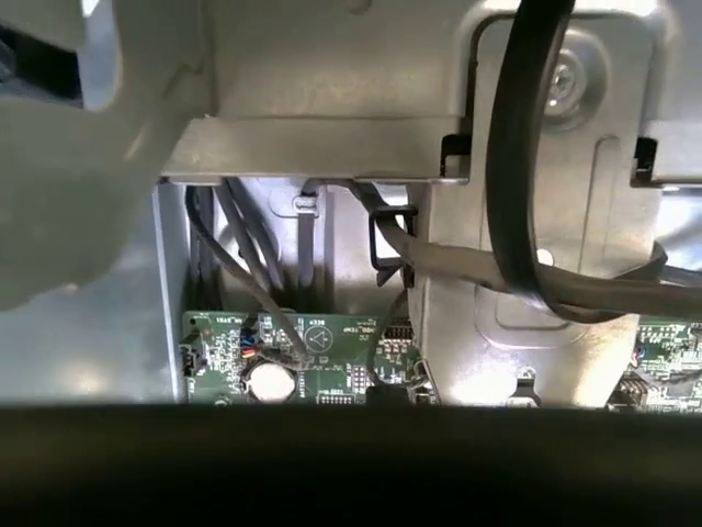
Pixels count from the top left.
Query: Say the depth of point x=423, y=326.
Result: Point x=423, y=326 has a depth from the camera of 99 mm.
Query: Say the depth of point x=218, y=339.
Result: Point x=218, y=339 has a depth from the camera of 190 mm.
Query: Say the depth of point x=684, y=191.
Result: Point x=684, y=191 has a depth from the camera of 182 mm.
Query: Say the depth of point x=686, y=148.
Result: Point x=686, y=148 has a depth from the camera of 89 mm.
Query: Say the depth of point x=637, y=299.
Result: Point x=637, y=299 has a depth from the camera of 68 mm.
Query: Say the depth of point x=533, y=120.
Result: Point x=533, y=120 has a depth from the camera of 52 mm.
